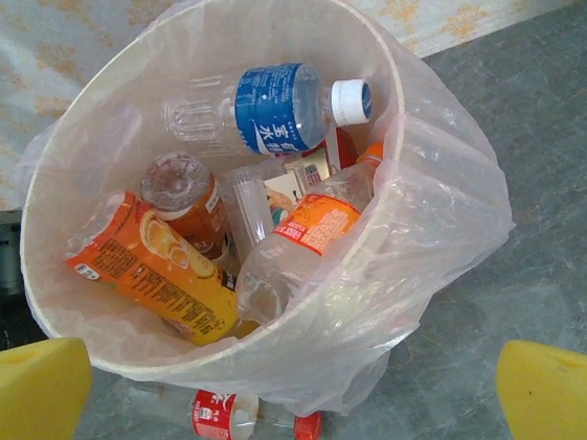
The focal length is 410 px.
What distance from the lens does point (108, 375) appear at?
0.556 metres

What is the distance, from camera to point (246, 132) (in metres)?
0.290

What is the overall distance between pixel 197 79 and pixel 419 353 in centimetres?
34.4

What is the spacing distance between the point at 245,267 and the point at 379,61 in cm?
14.2

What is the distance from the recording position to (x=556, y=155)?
457 millimetres

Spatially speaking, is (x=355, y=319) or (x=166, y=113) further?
(x=166, y=113)

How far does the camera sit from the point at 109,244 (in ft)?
0.861

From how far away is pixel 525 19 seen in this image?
541 mm

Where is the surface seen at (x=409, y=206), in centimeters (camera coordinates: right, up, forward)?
(5.4, 0.6, 18.9)

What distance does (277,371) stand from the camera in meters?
0.208

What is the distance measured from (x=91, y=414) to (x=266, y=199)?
0.446 meters

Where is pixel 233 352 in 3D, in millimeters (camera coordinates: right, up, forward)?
(-26, -58, 181)

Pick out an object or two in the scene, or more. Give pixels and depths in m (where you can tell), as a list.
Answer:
- orange-labelled bottle [152,265]: 0.282 m
- blue-labelled water bottle [277,109]
- orange-brown bottle [178,192]: 0.309 m
- translucent pinkish bag [455,182]: 0.201 m
- orange label [309,229]: 0.245 m
- bin [413,260]: 0.205 m

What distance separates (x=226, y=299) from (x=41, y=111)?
463 mm

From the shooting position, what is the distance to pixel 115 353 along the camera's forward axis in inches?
8.18

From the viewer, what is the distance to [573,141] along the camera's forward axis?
17.96 inches

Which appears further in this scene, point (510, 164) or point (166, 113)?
point (510, 164)

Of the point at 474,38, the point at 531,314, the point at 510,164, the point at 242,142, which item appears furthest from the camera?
the point at 474,38
